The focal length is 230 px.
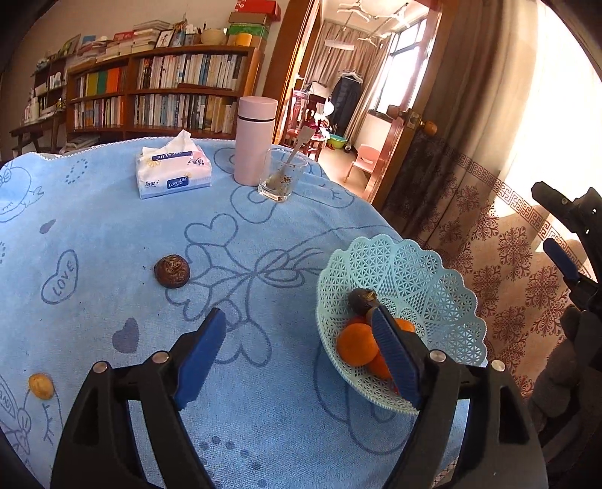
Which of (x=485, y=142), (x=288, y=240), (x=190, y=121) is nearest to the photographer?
(x=288, y=240)

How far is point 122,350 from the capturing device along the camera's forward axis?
0.149 metres

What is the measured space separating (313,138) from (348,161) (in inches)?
42.50

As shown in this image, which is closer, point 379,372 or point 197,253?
point 379,372

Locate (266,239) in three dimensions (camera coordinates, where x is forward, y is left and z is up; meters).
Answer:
(0.311, 0.044, 0.012)

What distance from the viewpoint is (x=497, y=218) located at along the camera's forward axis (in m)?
0.498

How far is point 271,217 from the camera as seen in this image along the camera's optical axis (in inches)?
13.63

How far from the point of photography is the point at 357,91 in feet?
11.952

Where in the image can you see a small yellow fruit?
(41, 385)

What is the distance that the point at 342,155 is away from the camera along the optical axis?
3788 millimetres

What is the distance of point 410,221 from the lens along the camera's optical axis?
3.440ft

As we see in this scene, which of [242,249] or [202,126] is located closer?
[242,249]

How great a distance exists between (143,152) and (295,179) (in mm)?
274

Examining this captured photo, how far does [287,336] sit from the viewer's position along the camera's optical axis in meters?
0.215

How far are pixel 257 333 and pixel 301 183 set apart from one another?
0.320 meters

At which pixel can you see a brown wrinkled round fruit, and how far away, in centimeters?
(171, 271), 20.9 centimeters

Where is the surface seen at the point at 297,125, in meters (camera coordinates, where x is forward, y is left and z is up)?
(2.725, 0.014, 1.602)

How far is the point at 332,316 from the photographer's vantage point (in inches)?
9.05

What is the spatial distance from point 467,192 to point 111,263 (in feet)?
3.283
